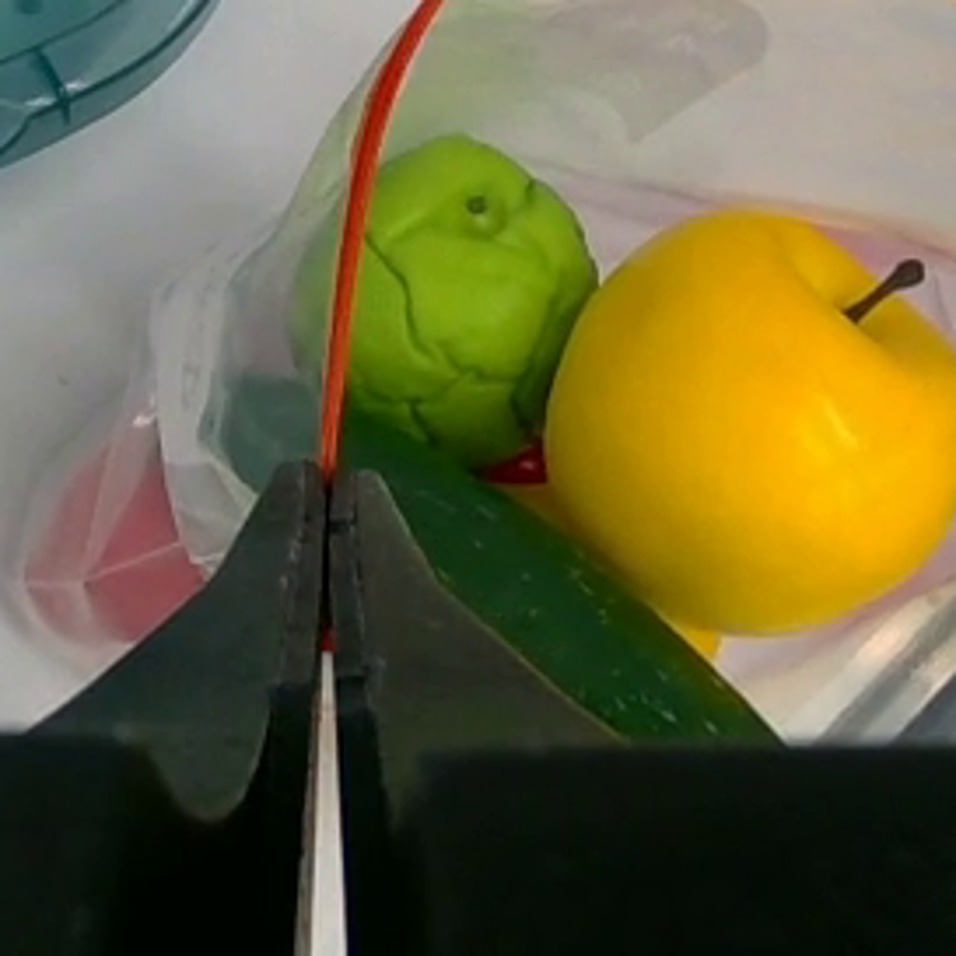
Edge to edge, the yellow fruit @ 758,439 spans 2.9 in.
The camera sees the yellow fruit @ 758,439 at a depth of 9.2 in.
